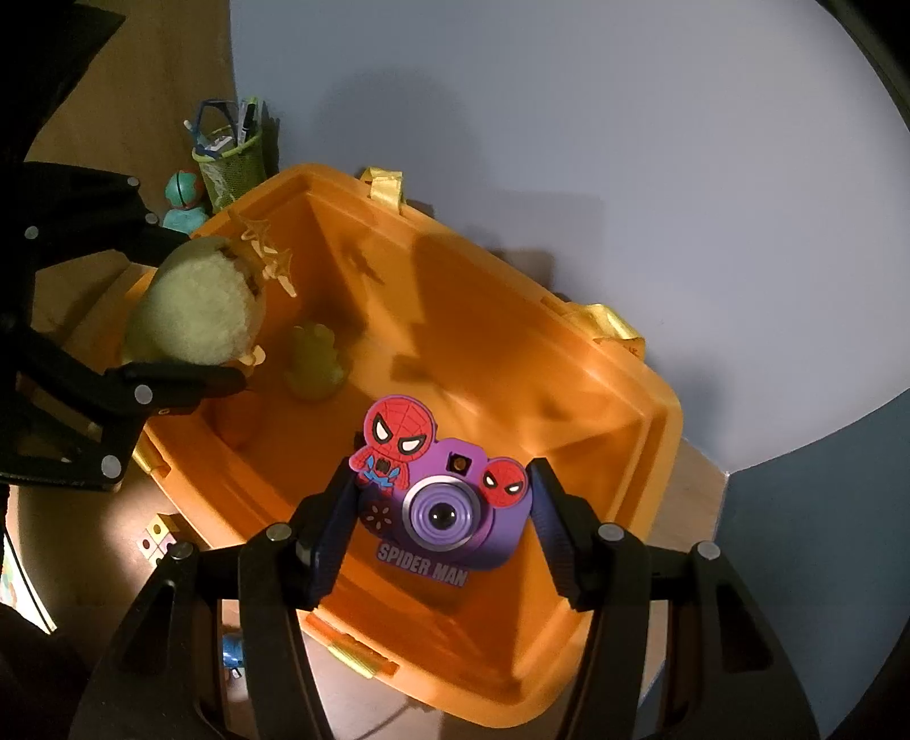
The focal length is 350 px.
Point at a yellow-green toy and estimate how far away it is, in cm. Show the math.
Pixel: (313, 365)
Endpoints: (312, 400), (322, 324)
Span in pixels = sqrt((322 - 312)**2 + (400 - 324)**2) = 77 px
Physical span ~ 6.2 cm
Depth = focal length * physical span / span in pixels = 350 * 6.2 / 77 = 28.2 cm
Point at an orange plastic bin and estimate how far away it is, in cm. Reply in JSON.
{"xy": [626, 365], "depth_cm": 18.2}
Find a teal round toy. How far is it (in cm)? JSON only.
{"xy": [182, 197], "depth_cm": 31.6}
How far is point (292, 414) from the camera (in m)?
0.262
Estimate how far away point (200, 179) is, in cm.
32.3
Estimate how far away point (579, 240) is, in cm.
22.6
